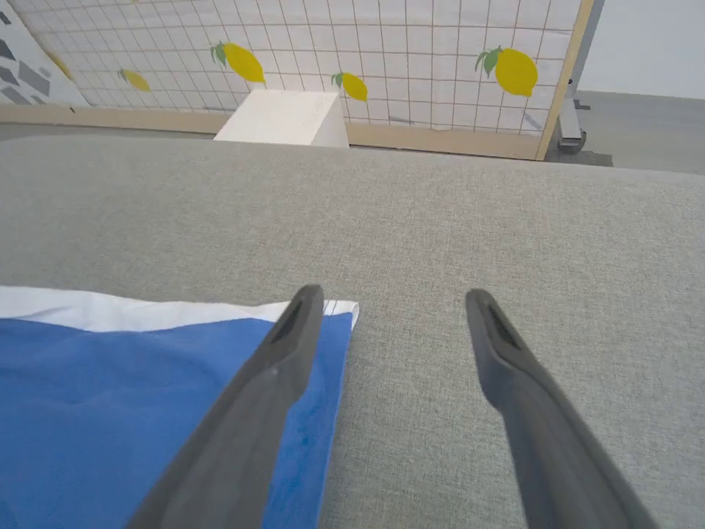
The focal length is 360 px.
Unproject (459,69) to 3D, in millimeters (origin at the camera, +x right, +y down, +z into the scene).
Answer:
(208, -379, 686)

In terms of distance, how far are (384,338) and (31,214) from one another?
356 mm

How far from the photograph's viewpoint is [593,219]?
0.253 m

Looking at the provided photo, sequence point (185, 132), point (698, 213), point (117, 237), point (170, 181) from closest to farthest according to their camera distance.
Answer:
point (698, 213) < point (117, 237) < point (170, 181) < point (185, 132)

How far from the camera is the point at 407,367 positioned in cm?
20.5

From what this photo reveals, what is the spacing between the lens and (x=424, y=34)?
0.657 meters

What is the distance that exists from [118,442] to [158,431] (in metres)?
0.018

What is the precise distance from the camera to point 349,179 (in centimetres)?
31.8

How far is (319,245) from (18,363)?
0.627 ft

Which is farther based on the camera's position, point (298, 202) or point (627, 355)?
point (298, 202)

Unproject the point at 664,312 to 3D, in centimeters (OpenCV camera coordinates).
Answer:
(18.8, 2.9, 20.2)

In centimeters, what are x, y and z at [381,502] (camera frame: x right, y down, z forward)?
(1.4, 11.3, 17.2)

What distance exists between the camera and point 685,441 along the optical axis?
162mm

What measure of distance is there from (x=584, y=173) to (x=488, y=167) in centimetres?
7.9

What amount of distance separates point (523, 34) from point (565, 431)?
740 mm

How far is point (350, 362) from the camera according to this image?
213 millimetres

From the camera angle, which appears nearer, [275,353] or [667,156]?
[275,353]

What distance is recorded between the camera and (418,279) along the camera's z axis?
0.239 metres

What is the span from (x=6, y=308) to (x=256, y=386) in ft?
0.921

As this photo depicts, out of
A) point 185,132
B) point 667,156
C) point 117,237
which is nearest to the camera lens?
point 117,237

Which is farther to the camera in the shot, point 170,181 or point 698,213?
point 170,181

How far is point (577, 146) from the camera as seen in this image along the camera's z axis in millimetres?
755

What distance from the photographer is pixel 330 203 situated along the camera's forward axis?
298mm
